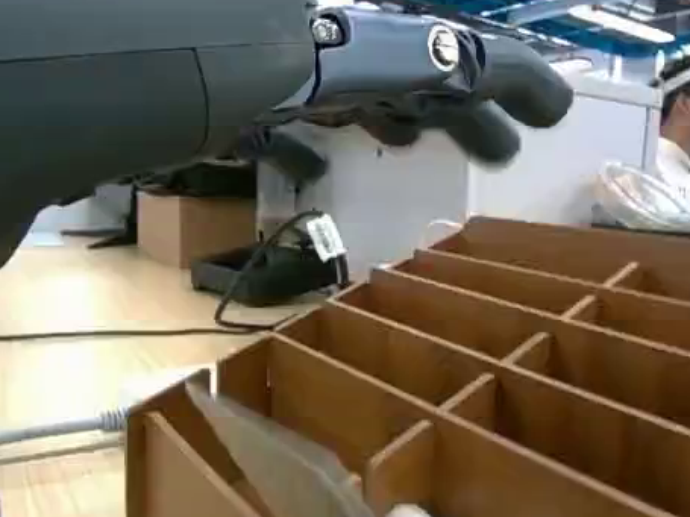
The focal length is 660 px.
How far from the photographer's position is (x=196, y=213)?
1.102 metres

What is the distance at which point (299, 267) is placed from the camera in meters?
0.810

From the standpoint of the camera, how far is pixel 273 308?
29.85 inches

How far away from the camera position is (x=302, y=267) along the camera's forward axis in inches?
32.16
